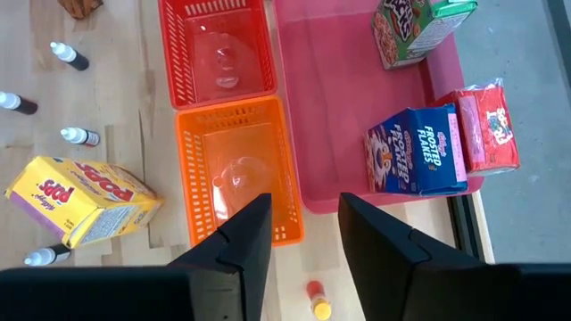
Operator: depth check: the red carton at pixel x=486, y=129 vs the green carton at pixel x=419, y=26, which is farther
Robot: the green carton
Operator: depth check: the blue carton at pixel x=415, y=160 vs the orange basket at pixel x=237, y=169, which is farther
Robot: the orange basket
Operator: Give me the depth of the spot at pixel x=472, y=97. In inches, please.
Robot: 9 inches
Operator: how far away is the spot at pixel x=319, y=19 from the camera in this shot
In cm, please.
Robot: 37 centimetres
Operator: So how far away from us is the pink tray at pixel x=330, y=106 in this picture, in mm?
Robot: 361 millimetres
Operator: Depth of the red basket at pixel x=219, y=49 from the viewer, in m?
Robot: 0.37 metres
